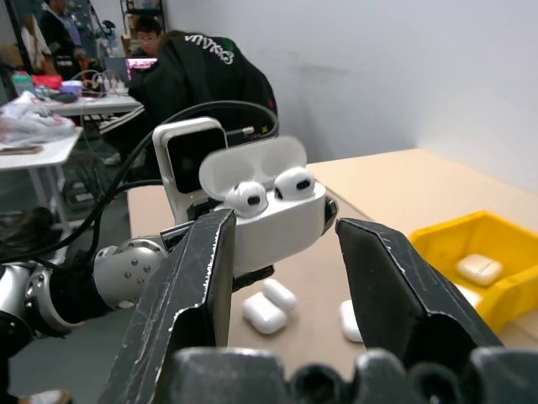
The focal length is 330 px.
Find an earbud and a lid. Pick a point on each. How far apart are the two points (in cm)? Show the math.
Earbud: pixel (247, 198), depth ≈ 12.8 cm
Lid: pixel (258, 162), depth ≈ 14.8 cm
Gap across the image ≈ 1.7 cm
Depth gap = 14.8 - 12.8 = 2.0 cm
Total distance = √(gap across the image² + depth gap²) = √(1.7² + 2.0²) = 2.6 cm
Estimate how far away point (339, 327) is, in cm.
35.0
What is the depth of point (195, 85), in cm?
106.9
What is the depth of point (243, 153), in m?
0.147
